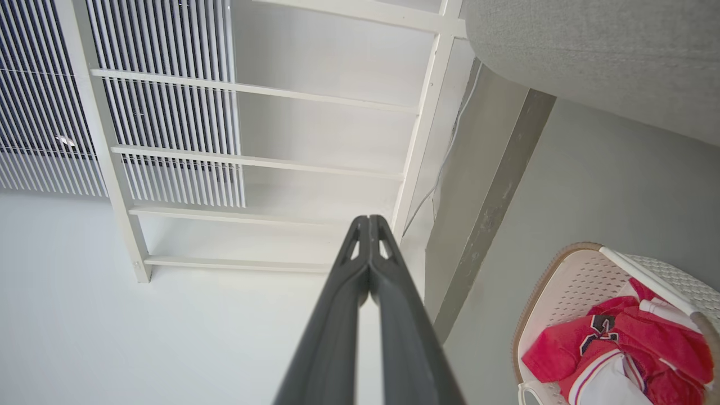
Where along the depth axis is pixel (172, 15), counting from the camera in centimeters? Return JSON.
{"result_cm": 63.5}
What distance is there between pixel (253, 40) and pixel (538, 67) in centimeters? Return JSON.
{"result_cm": 84.8}
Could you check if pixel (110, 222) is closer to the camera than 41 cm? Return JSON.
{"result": false}
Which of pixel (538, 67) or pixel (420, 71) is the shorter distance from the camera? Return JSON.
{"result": "pixel (538, 67)"}
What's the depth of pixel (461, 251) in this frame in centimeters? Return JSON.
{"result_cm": 81.7}
